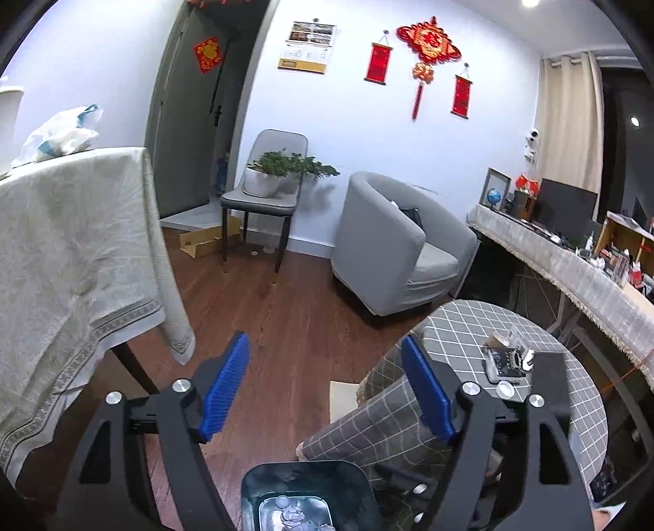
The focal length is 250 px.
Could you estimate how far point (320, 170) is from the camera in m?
1.400

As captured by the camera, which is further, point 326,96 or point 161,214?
point 161,214

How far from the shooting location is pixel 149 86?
1195 mm

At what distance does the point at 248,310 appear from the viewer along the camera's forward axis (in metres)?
1.124

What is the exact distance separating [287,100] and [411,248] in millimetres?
1245

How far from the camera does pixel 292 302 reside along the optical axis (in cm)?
126.6

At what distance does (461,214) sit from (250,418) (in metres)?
1.830

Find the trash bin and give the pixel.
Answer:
[304, 497]

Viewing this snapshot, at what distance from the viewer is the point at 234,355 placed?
0.335ft

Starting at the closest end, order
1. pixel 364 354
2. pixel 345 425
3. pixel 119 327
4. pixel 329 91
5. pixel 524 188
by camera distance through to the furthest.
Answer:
pixel 119 327 → pixel 345 425 → pixel 364 354 → pixel 329 91 → pixel 524 188

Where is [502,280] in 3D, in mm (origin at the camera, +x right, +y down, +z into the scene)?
(1342, 107, 1597)

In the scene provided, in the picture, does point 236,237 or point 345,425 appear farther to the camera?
point 236,237

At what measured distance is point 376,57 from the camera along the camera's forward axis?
1.229 metres

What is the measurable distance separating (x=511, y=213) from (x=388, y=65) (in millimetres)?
1392

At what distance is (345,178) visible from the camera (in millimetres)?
1612

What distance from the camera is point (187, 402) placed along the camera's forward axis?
0.236 ft

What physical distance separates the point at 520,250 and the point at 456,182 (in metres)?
0.707

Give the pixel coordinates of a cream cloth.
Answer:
(67, 244)

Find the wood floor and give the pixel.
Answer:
(285, 318)

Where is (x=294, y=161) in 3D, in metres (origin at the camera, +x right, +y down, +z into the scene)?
(-0.182, -0.587, 1.333)

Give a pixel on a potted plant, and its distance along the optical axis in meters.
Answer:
[269,178], 1.265 meters
